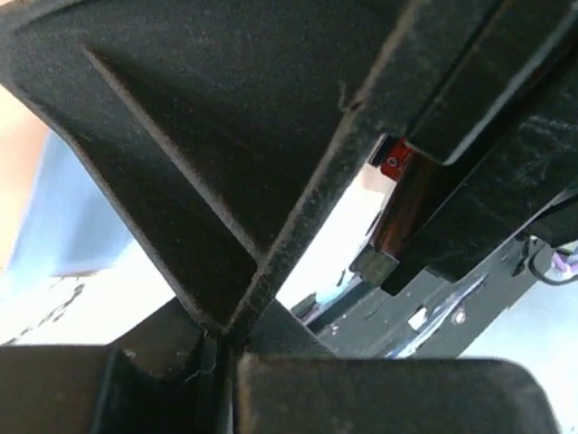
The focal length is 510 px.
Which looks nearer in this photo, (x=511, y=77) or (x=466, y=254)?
(x=511, y=77)

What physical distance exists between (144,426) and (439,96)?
0.042 m

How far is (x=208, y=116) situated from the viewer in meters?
0.079

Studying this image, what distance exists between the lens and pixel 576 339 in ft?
1.975

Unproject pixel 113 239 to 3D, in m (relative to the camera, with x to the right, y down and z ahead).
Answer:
(-0.058, 0.008, 0.166)

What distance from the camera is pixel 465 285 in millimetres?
359

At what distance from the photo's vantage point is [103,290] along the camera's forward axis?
0.174m

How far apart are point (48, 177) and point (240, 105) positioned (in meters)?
0.089

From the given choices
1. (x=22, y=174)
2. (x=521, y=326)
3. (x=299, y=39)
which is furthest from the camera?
(x=521, y=326)

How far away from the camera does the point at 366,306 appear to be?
29.3 centimetres

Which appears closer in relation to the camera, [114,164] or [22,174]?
[114,164]

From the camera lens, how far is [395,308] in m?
0.313

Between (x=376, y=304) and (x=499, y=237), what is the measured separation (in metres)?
0.227

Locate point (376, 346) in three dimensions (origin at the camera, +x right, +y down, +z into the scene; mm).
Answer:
(52, 78, 312)

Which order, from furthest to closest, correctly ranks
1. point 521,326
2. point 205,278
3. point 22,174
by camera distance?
point 521,326 > point 22,174 > point 205,278

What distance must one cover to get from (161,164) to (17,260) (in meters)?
0.082

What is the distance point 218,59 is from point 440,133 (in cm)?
3.6

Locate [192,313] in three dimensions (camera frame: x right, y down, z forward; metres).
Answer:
(-0.017, 0.017, 0.089)

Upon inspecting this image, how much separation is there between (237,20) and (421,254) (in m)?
0.047

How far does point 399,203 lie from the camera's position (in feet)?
0.310

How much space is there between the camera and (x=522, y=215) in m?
0.073

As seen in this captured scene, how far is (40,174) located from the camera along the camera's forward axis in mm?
138

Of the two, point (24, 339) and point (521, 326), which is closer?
point (24, 339)
